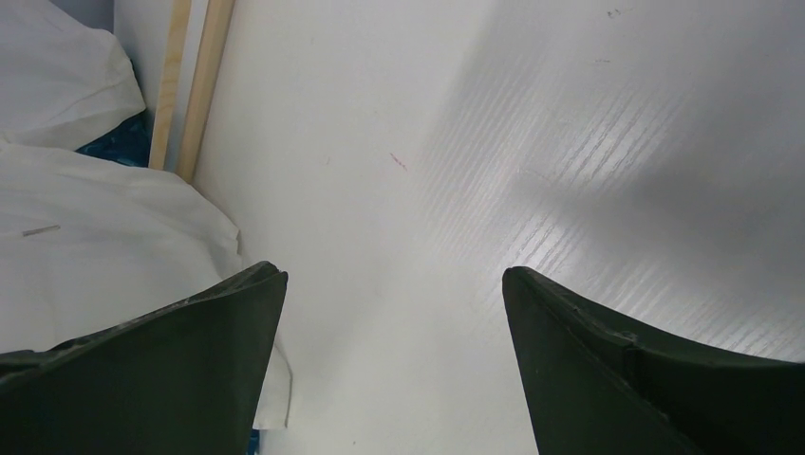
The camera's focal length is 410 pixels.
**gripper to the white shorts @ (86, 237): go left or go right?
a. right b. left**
b.

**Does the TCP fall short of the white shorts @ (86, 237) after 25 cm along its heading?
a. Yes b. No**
b.

